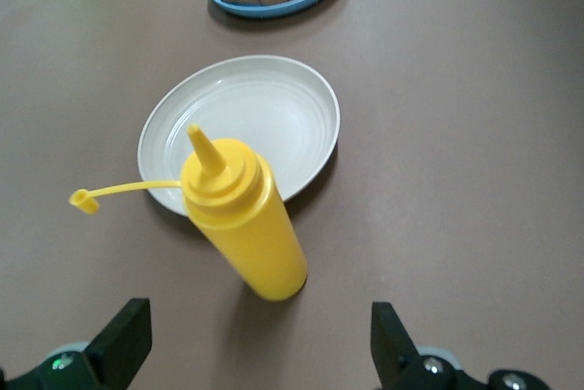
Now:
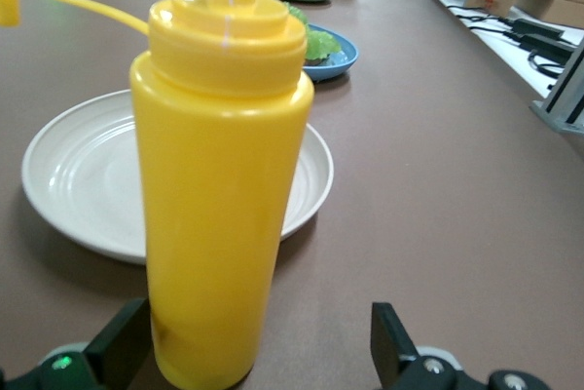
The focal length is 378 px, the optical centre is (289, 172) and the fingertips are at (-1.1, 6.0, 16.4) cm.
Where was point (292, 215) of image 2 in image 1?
[314, 161]
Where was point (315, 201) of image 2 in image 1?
[331, 140]
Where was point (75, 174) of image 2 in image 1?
[174, 142]
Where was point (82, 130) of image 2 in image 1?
[171, 113]
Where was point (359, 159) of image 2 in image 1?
[366, 78]
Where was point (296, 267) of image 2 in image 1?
[325, 197]
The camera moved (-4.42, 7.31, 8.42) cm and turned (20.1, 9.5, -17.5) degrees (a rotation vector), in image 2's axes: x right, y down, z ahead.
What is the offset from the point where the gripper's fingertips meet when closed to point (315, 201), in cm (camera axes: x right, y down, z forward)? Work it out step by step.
Same point in image 1: (331, 140)
Lens distortion: small
Corrected for the turn = (331, 140) rotated by (-20.1, -9.5, 17.5) degrees = (256, 278)
Disparity in y = 278 − 201 = 77 px
Pixels from centre = 278 − 172 = 106 px
Depth = (focal length × move down − pixels from centre × move ahead) / disparity = (378 × 7.31 − 106 × 8.42) / 77 = (2763.18 − 892.52) / 77 = 1870.66 / 77 = 24.3 cm
Right of the camera = (x − centre x) × depth / focal length = (315 − 289) × 24.3 / 378 = 1.7 cm
Down from the camera = (y − centre y) × depth / focal length = (201 − 172) × 24.3 / 378 = 1.9 cm
Offset = (right, down, depth) − fingertips = (1.7, 1.9, 24.3) − (-1.1, 6.0, 16.4) = (2.8, -4.1, 7.9) cm
Is that point where the fingertips would close? no
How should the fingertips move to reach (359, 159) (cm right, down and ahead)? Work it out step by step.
Same point in image 1: (366, 78)
Lens distortion: small
Corrected for the turn = (366, 78) rotated by (-20.1, -9.5, 17.5) degrees = (306, 228)
Disparity in y = 228 − 159 = 69 px
Pixels from centre = 228 − 172 = 56 px
Depth = (focal length × move down − pixels from centre × move ahead) / disparity = (378 × 7.31 − 56 × 8.42) / 69 = (2763.18 − 471.52) / 69 = 2291.66 / 69 = 33.2 cm
Right of the camera = (x − centre x) × depth / focal length = (359 − 289) × 33.2 / 378 = 6.1 cm
Down from the camera = (y − centre y) × depth / focal length = (159 − 172) × 33.2 / 378 = -1.1 cm
Offset = (right, down, depth) − fingertips = (6.1, -1.1, 33.2) − (-1.1, 6.0, 16.4) = (7.2, -7.1, 16.8) cm
Is that point where the fingertips would close? no
